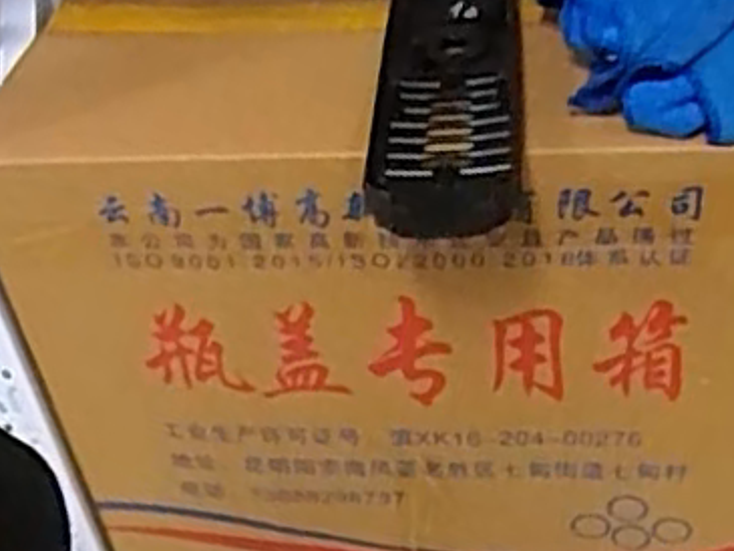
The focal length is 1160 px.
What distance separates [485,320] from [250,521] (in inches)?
12.49

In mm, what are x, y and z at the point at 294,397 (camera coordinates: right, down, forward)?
(-54, 92, 882)

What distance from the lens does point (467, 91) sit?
75.7 cm

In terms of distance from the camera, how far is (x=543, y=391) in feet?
2.763

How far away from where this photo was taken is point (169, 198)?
2.543 ft

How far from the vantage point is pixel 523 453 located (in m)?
0.888

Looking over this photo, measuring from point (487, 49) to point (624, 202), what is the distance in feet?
0.503

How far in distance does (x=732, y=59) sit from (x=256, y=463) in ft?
1.609

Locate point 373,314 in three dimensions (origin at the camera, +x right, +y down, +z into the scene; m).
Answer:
(0.004, 0.027, 0.816)

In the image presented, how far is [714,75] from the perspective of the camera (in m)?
0.680

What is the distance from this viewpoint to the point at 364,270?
791 millimetres

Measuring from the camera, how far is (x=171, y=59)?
89.5cm

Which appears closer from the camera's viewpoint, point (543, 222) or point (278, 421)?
point (543, 222)

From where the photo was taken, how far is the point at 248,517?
3.260 ft

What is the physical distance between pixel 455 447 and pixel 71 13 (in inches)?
18.70

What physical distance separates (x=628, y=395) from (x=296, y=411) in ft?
0.816

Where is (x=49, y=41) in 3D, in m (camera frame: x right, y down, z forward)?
(-0.254, -0.187, 0.928)

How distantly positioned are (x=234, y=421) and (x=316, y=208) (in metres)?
0.229

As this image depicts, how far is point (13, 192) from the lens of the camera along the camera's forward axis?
31.52 inches

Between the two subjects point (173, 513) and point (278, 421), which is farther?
point (173, 513)

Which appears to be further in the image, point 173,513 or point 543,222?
point 173,513

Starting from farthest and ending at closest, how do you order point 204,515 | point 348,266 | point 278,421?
point 204,515 > point 278,421 > point 348,266

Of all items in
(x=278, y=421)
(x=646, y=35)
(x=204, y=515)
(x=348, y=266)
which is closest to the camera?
(x=646, y=35)
